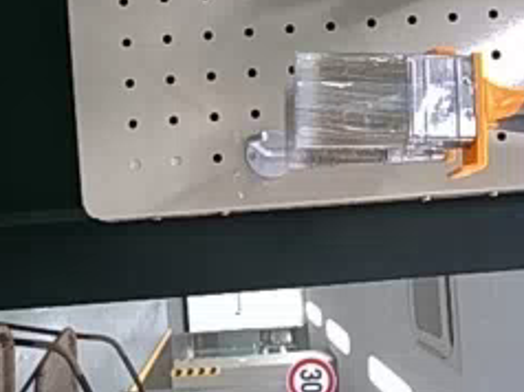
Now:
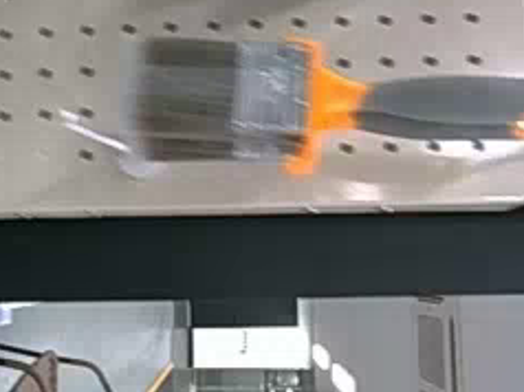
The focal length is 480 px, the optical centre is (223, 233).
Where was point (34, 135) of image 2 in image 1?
[164, 141]
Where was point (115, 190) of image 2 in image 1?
[246, 190]
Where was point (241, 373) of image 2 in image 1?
[235, 334]
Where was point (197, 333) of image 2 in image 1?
[191, 300]
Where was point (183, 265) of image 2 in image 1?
[304, 255]
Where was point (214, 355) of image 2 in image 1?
[209, 319]
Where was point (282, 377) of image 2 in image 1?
[276, 336]
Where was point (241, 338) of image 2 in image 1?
[235, 301]
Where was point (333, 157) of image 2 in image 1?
hidden
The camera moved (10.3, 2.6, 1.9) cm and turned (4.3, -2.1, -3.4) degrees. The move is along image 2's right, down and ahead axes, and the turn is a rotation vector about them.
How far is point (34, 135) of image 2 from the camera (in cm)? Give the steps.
Same point in image 1: (164, 141)
Lens distortion: small
Corrected for the turn = (164, 141) rotated by (-4.3, 2.1, 3.4) degrees = (187, 175)
Parallax in x = 187 - 34 = 153 px
Pixels from centre = 187 - 223 = -36 px
Depth = (focal length * move right - pixels from centre * move ahead) / parallax = (480 * 10.3 - (-36) * 1.9) / 153 = (4944 - (-68.4)) / 153 = 5012.4 / 153 = 32.8 cm
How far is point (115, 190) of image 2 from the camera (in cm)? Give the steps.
Same point in image 1: (246, 190)
Lens distortion: small
Corrected for the turn = (246, 190) rotated by (-4.3, 2.1, 3.4) degrees = (265, 228)
Parallax in x = 265 - 115 = 150 px
Pixels from centre = 265 - 223 = 42 px
Depth = (focal length * move right - pixels from centre * move ahead) / parallax = (480 * 10.3 - 42 * 1.9) / 150 = (4944 - 79.8) / 150 = 4864.2 / 150 = 32.4 cm
